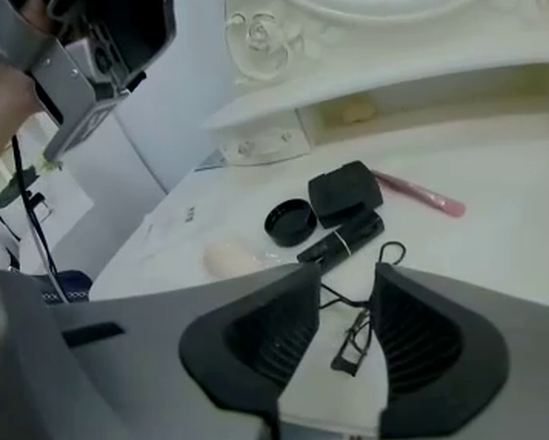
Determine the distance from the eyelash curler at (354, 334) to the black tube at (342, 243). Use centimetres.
6.6 centimetres
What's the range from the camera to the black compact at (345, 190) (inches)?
8.5 inches
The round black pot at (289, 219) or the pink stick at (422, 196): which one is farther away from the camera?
The round black pot
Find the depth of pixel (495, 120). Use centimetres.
18.6 centimetres
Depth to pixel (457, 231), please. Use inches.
5.8 inches
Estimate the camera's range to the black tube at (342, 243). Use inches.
7.1 inches
